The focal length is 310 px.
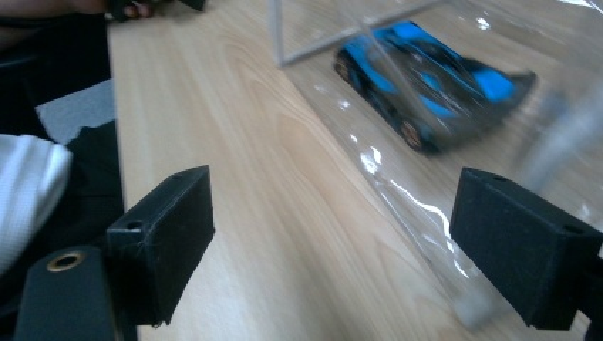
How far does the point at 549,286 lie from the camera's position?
6.5cm

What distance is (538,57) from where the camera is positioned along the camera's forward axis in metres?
0.233

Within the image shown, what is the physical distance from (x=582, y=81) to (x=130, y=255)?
280 mm

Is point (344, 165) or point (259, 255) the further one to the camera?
point (344, 165)

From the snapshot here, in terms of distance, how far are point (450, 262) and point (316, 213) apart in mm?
72

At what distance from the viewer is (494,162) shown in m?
0.179

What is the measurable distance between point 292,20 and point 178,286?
1.106 ft

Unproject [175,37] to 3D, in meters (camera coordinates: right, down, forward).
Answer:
(-0.153, -0.162, 0.376)

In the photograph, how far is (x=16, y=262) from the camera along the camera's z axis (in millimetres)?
226

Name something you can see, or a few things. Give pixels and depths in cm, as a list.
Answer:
- blue toy car [433, 78]: 18.9 cm

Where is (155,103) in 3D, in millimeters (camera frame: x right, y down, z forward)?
(-135, -63, 287)

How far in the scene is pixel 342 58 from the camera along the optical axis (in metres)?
0.245

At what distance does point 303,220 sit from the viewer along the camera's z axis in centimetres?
17.7

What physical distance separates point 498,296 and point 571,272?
0.280 feet

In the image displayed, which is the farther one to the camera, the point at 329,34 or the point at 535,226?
the point at 329,34

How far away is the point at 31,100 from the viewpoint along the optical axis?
0.455 metres

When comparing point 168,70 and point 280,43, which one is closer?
point 280,43

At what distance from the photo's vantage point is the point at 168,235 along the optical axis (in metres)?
0.070
